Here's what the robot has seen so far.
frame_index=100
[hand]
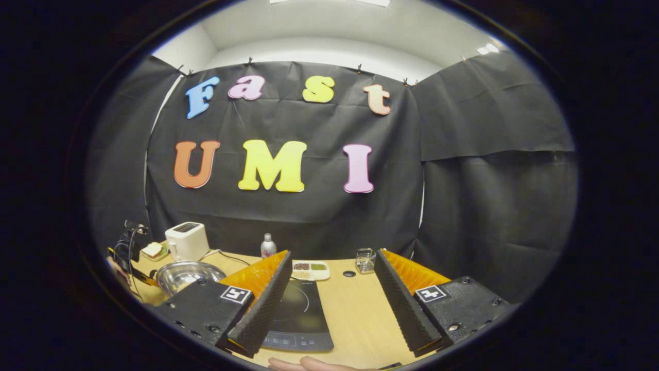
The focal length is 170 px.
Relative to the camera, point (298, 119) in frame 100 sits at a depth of 90 centimetres.
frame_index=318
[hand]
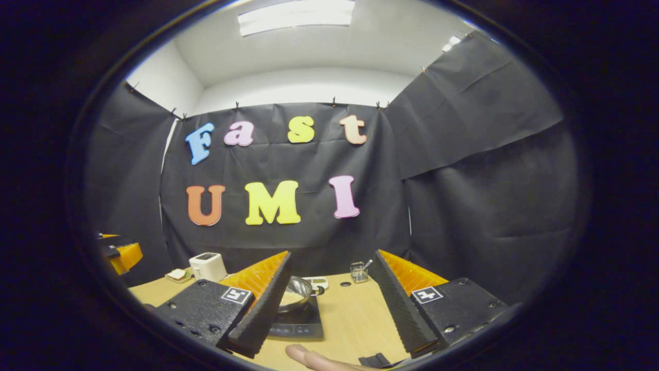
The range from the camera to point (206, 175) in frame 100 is 75 centimetres.
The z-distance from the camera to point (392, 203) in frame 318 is 108 centimetres.
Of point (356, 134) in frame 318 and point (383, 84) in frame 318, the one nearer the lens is point (356, 134) in frame 318.
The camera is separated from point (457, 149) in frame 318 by 65 centimetres.
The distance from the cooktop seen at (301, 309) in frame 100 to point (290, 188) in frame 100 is 67 centimetres.
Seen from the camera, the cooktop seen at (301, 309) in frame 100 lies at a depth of 34 centimetres.
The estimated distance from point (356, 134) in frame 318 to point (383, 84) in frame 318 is 129 centimetres.
